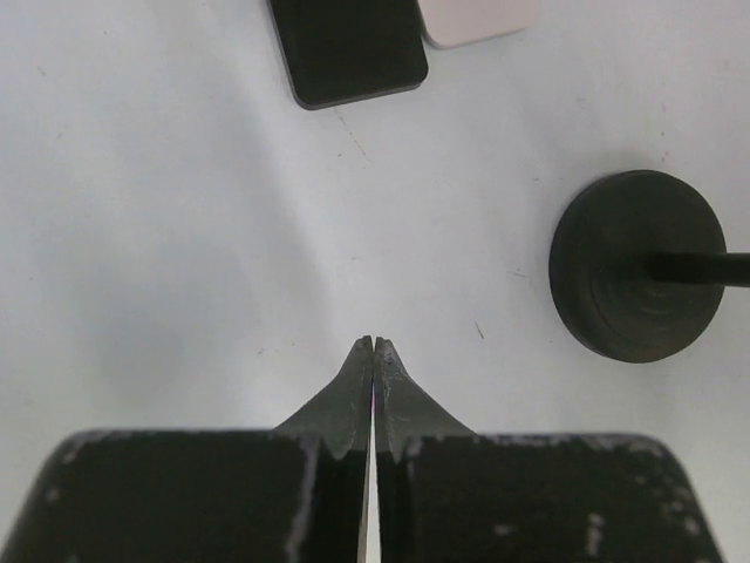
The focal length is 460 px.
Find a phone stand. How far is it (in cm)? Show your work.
Location: (640, 265)
Endpoints: (570, 332), (704, 200)
Size in pixels = √((704 − 570)² + (332 − 200)²) = 188 px
Actual size ≈ 11.1 cm
Distance from the camera = focal length × actual size / size in pixels = 460 × 11.1 / 188 = 27.2 cm
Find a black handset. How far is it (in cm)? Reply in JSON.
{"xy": [348, 47], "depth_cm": 22.4}
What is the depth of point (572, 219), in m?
0.25
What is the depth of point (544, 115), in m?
0.26
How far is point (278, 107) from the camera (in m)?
0.22
